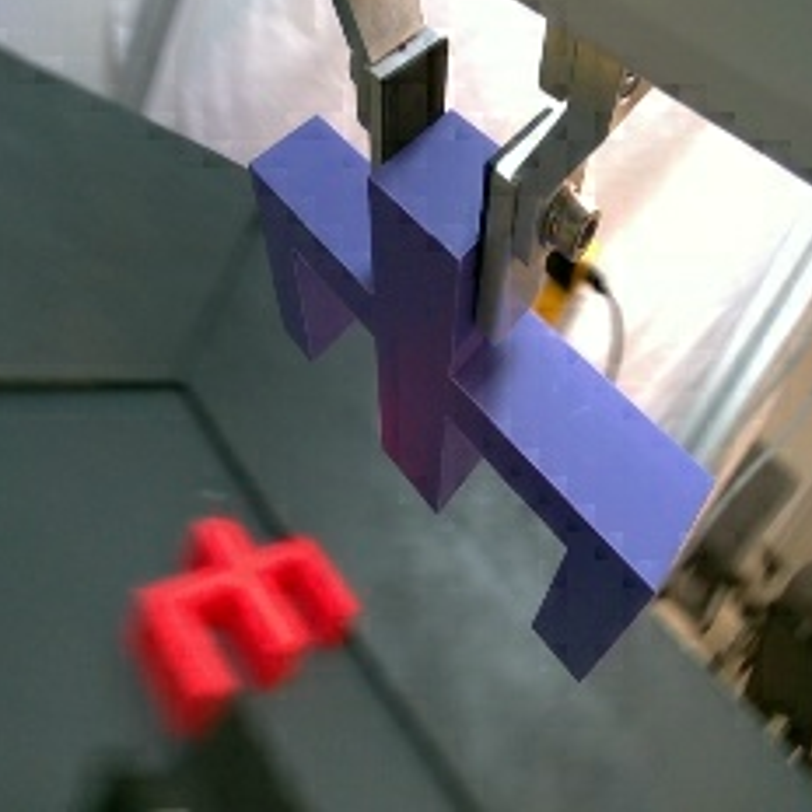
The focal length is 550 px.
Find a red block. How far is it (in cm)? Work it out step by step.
Position in the image: (264, 607)
Edges: (141, 666), (316, 550)
Span in the image = √((316 − 141)² + (666 − 550)²) = 210 px
Physical span ≈ 15.4 cm
Depth = focal length × physical span / span in the image = 550 × 15.4 / 210 = 40.3 cm
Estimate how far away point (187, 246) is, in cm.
59.3
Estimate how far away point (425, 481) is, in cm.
19.0
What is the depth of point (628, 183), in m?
0.555
